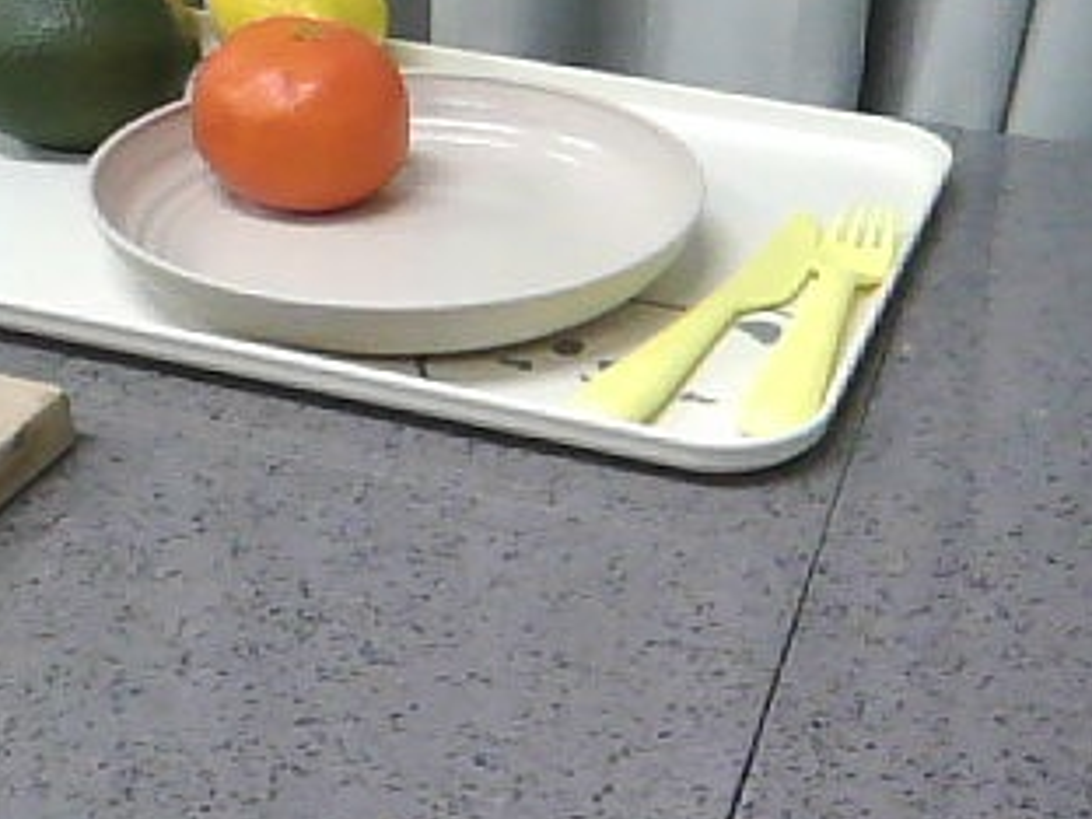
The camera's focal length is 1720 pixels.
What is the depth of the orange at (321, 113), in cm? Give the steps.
Actual span ~ 7.0 cm
Edges: (190, 113), (407, 113)
Apparent span = 407 - 190 = 217 px
Depth = focal length * actual span / apparent span = 1720 * 7.0 / 217 = 55.5 cm
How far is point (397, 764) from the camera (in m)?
0.375
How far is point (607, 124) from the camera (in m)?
0.624
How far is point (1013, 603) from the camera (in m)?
0.437
